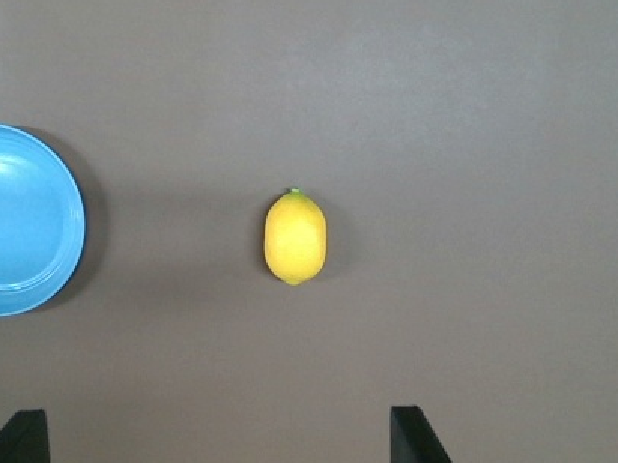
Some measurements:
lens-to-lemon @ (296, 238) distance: 539 mm
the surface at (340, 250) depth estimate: 605 mm
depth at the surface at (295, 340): 619 mm
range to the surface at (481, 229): 608 mm
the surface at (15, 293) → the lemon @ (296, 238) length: 301 mm
